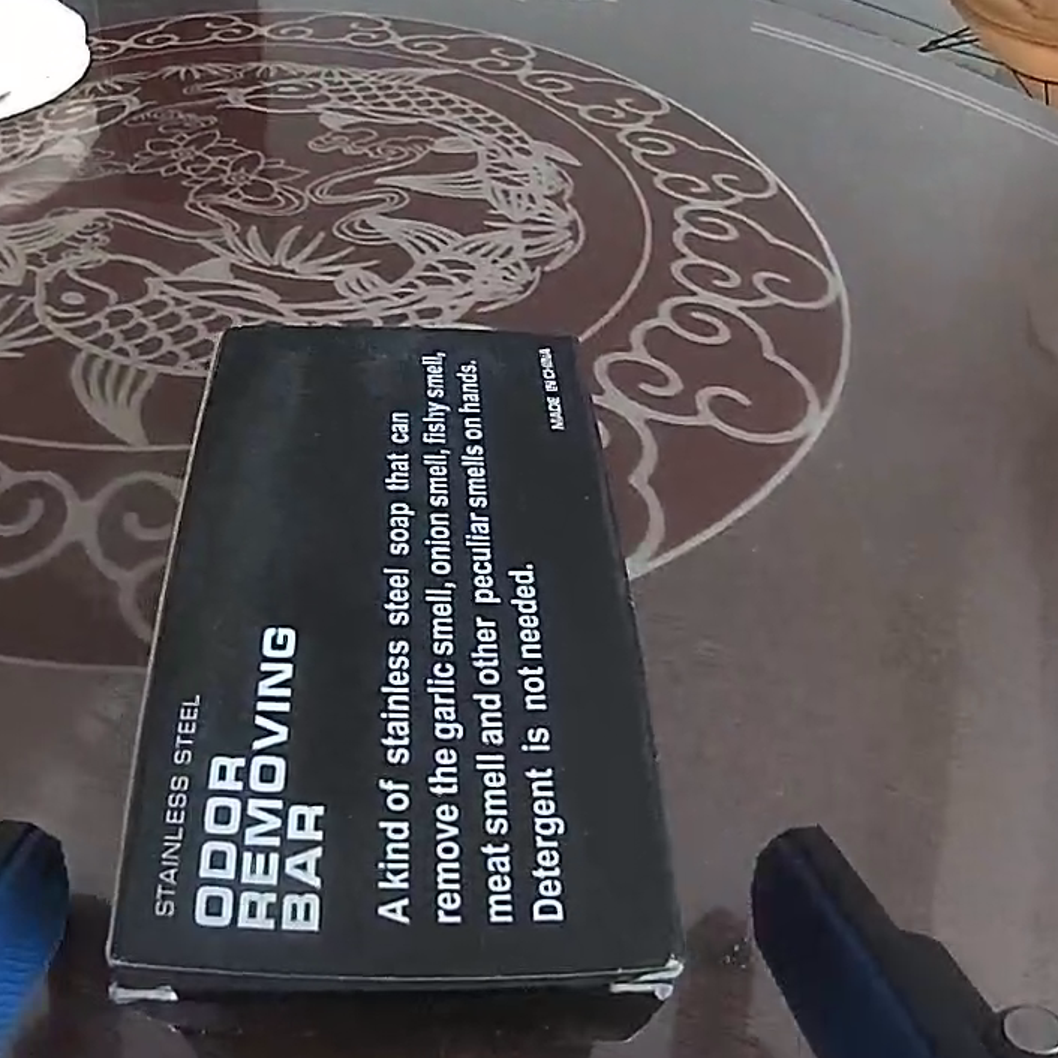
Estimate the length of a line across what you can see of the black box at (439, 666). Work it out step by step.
Real size ~ 5.6 cm
Edges: (152, 663), (642, 669)
Apparent size = sqrt((642 - 152)**2 + (669 - 663)**2) = 490 px
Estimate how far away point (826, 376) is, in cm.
19.5
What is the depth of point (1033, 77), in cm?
123.8
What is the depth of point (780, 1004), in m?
0.11
